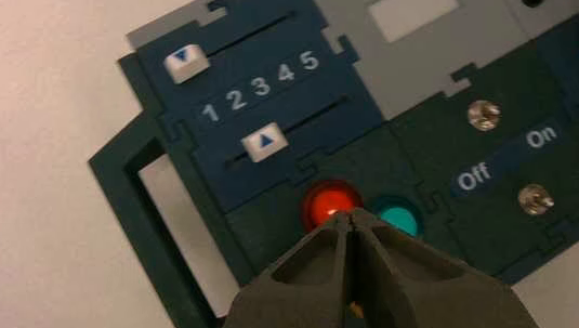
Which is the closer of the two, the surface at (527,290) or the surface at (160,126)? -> surface at (160,126)
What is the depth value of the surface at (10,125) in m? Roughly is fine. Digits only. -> 0.33
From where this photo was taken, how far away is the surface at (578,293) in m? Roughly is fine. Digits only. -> 0.33
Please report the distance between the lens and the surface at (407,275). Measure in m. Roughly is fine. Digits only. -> 0.09
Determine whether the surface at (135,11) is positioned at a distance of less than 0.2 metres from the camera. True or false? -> false
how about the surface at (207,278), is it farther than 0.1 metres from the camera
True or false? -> true
